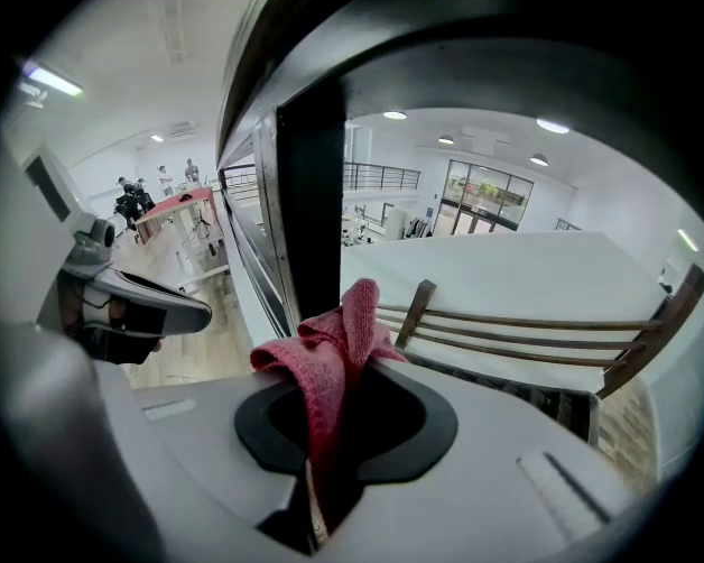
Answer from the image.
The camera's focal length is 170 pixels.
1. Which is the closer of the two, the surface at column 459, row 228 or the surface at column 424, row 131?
The surface at column 424, row 131.
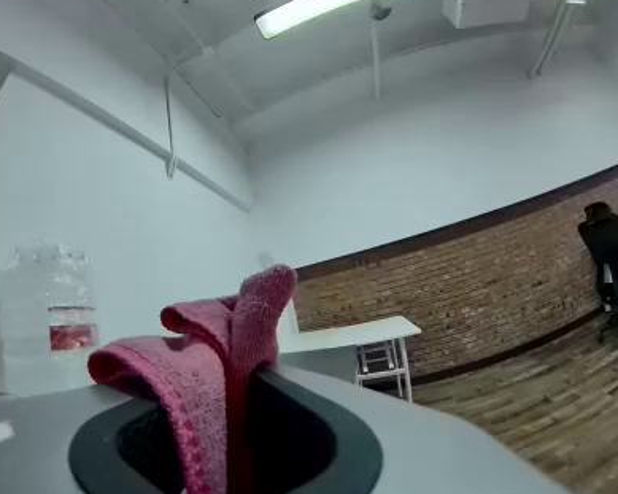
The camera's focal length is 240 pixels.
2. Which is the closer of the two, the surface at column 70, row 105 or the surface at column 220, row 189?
The surface at column 70, row 105.
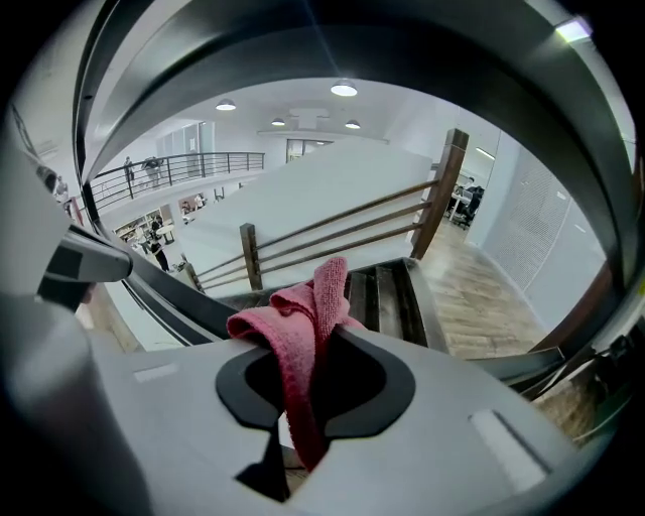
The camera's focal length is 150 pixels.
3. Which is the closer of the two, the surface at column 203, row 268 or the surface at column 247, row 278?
The surface at column 247, row 278.
